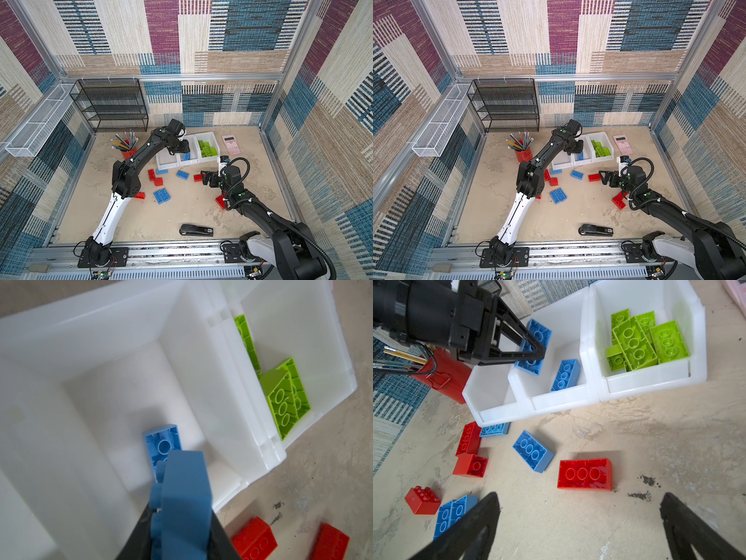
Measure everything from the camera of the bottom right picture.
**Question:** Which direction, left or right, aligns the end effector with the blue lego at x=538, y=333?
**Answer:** Left, no doubt.

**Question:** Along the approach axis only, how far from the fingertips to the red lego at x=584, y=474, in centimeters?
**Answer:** 8.3 centimeters forward.

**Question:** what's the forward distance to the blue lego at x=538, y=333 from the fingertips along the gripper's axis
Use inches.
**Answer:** 7.5 inches along the approach axis.

